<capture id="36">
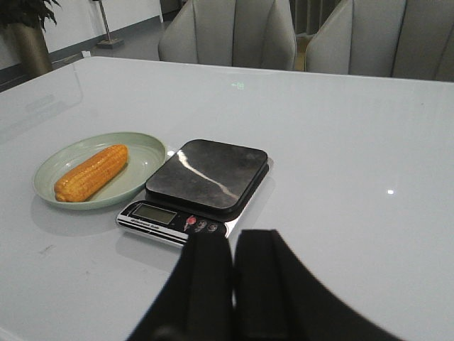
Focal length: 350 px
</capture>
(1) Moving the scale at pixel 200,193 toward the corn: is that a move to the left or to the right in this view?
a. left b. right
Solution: a
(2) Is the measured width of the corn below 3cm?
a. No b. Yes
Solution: a
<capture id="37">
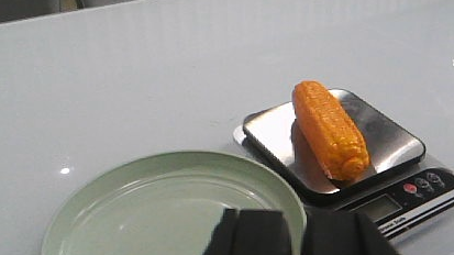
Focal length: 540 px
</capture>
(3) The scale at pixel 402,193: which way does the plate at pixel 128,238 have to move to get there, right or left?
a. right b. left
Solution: a
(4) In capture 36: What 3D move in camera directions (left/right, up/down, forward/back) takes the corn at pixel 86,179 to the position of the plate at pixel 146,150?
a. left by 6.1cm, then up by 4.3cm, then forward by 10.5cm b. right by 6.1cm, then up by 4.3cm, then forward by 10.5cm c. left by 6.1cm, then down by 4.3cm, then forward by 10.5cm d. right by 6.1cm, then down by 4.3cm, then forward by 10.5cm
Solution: b
